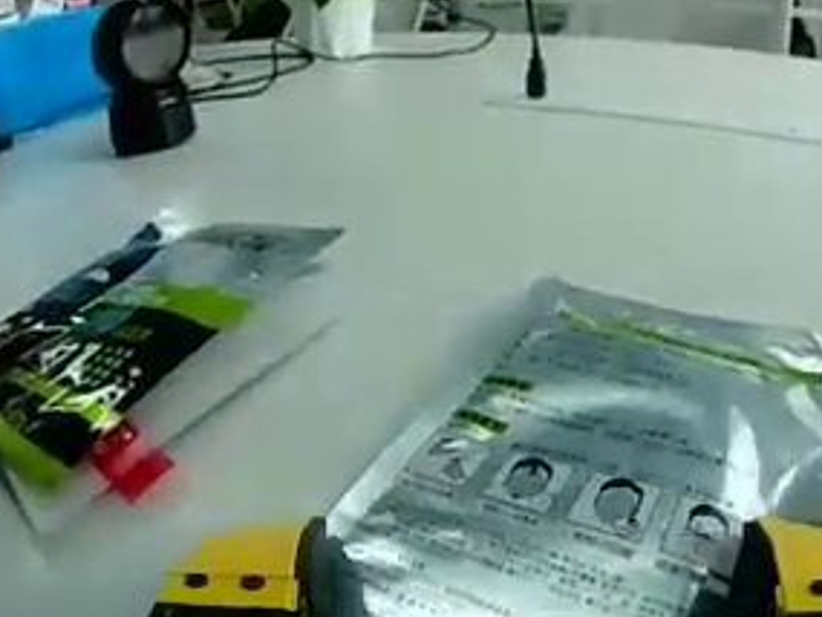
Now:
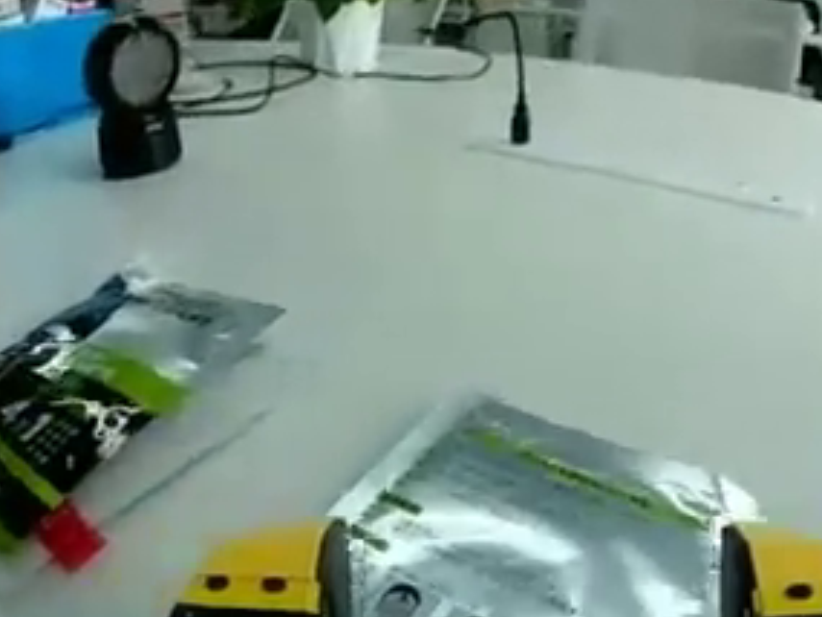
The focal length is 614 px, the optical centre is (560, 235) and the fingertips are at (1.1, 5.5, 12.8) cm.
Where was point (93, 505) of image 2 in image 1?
[153, 425]
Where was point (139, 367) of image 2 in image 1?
[196, 290]
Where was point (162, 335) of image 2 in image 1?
[214, 263]
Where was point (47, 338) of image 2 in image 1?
[83, 284]
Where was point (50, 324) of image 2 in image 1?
[84, 272]
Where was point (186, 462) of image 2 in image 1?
[251, 377]
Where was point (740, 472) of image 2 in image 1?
out of view
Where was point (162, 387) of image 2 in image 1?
[225, 304]
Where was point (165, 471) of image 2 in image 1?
[230, 386]
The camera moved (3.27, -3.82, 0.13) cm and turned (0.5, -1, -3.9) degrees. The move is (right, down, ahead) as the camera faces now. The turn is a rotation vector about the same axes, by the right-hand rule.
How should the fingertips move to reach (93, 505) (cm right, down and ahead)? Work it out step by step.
Same point in image 1: (153, 425)
Lens distortion: too large to triangulate
Depth by eye ≈ 13.5 cm
Right of the camera ≈ -14.5 cm
Down from the camera ≈ 8.4 cm
Offset = (right, down, depth) − fingertips = (-14.5, 8.4, 13.5) − (1.1, 5.5, 12.8) = (-15.6, 2.9, 0.7) cm
If I closed now, would that point be between the fingertips? no
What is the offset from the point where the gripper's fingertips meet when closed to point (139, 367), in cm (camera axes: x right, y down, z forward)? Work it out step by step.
Same point in image 1: (196, 290)
Lens distortion: too large to triangulate
Depth by eye ≈ 18.8 cm
Right of the camera ≈ -15.9 cm
Down from the camera ≈ 5.0 cm
Offset = (right, down, depth) − fingertips = (-15.9, 5.0, 18.8) − (1.1, 5.5, 12.8) = (-17.0, -0.5, 6.0) cm
If I closed now, would that point be between the fingertips? no
